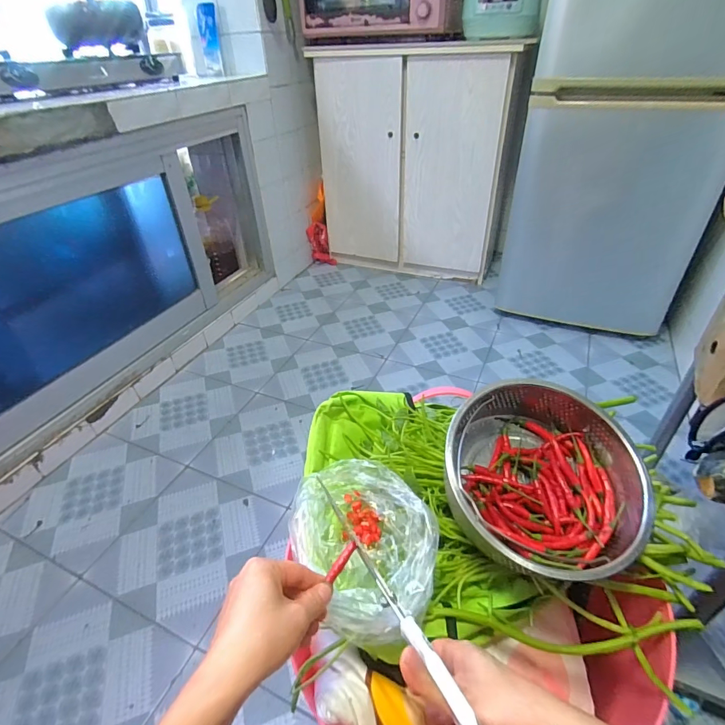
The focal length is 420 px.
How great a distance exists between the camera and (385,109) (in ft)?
4.760

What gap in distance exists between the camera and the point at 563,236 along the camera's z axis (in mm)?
1326

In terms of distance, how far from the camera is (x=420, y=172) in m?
1.519

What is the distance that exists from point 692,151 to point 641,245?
254 mm

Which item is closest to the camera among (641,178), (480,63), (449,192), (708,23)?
(708,23)

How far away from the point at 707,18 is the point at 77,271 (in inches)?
62.06

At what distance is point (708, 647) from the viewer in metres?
0.592

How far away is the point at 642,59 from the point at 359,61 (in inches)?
32.64

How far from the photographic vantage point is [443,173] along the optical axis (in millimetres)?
1491

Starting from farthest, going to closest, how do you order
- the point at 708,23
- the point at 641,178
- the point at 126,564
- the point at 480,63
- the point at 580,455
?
the point at 480,63 > the point at 641,178 > the point at 708,23 > the point at 126,564 > the point at 580,455

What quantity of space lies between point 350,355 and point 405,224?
631mm

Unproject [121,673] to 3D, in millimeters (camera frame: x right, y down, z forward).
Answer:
(-398, 514, 691)

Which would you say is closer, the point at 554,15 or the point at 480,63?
the point at 554,15

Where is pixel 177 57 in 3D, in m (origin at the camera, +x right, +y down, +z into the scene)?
(-0.553, -0.913, 1.255)

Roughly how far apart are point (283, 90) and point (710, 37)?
1213 millimetres

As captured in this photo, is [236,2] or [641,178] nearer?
[641,178]

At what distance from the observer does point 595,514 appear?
462 millimetres

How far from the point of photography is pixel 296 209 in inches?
66.46

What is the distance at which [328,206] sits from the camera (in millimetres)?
1746

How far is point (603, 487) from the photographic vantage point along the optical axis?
18.69 inches

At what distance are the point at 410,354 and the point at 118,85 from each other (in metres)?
1.108

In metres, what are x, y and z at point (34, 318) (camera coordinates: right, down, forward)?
(-0.738, -0.099, 0.942)

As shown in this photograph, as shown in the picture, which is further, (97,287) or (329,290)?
(329,290)
